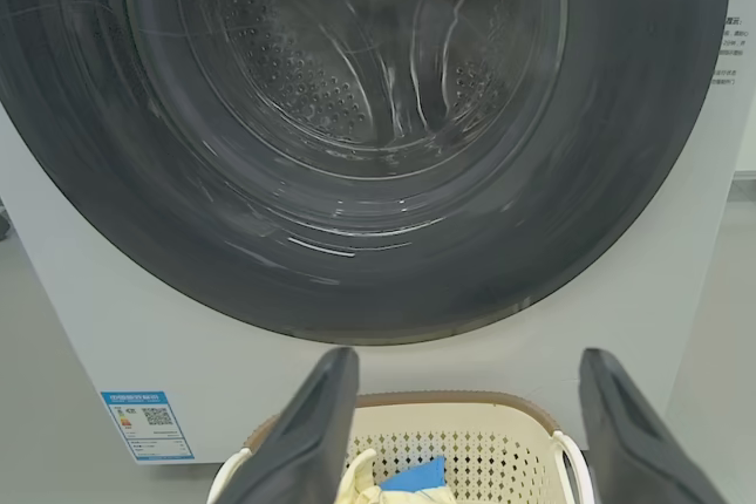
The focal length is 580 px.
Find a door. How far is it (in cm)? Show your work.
Location: (644, 108)
Edges: (6, 109), (700, 109)
Size in the image = 700 - 6 = 694 px
Physical size ~ 45.9 cm
Depth = focal length * physical size / size in the image = 580 * 45.9 / 694 = 38.4 cm
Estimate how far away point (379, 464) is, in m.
0.58
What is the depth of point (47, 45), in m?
0.36
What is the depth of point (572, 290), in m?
0.51
